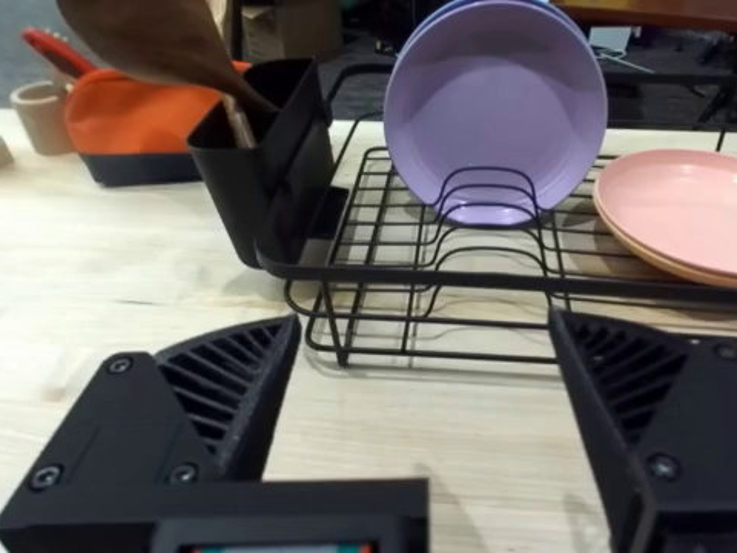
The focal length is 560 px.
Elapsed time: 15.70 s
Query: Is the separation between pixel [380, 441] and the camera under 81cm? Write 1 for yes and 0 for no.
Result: 1
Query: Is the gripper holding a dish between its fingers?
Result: No, there is no dish between its fingers.
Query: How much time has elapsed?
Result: The elapsed time is 15.70 s.
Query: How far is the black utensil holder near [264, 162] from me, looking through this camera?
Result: Approximately 34.3cm
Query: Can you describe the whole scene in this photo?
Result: A black wire dish rack stands on a pale tabletop, holding a round purple dish upright and pink and orange dishes lying at the right. A black container with wooden utensils is attached to its left side, with an orange and black pouch behind it. Two black gripper fingers reach in from the bottom of the view.
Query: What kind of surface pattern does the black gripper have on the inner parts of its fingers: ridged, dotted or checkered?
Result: Ridged
